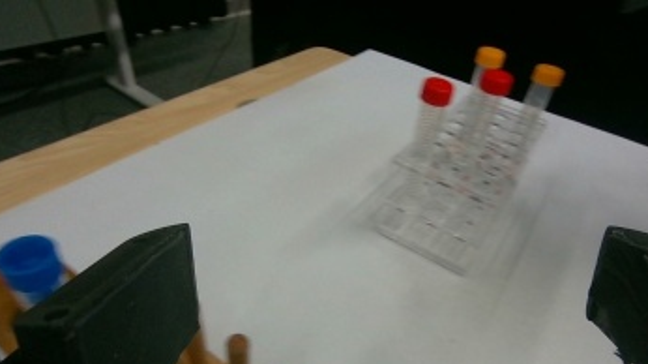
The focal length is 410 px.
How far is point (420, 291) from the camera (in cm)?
29.5
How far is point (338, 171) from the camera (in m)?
0.393
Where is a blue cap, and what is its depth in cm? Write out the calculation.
Location: (27, 261)
Opposite edges: (18, 237), (36, 291)
Size in the image = √((36 − 18)² + (291 − 237)²) = 57 px
Real size ≈ 1.8 cm
Depth = focal length × real size / size in the image = 410 × 1.8 / 57 = 12.9 cm
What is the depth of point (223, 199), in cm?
34.3
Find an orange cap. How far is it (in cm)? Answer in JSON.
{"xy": [547, 74], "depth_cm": 32.6}
